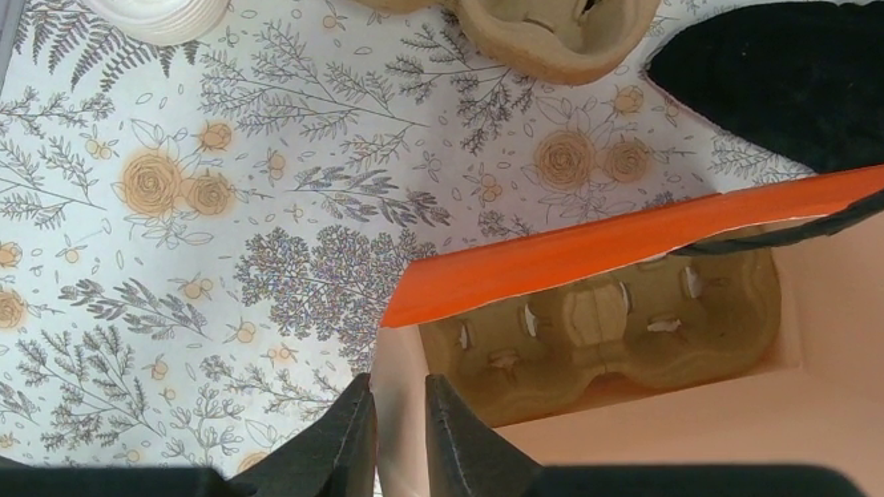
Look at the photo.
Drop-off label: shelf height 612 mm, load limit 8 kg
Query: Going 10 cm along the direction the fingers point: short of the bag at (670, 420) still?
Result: no
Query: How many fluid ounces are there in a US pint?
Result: There are 16 US fluid ounces in a US pint.
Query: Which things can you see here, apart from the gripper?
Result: Paper bag, moulded trays, dark fabric item, white round item, floral-patterned surface
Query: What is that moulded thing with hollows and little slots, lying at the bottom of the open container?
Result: It looks like a moulded pulp cup carrier.
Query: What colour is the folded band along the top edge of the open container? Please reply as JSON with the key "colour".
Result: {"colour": "orange"}
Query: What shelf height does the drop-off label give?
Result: The label gives a shelf height of 612 mm.
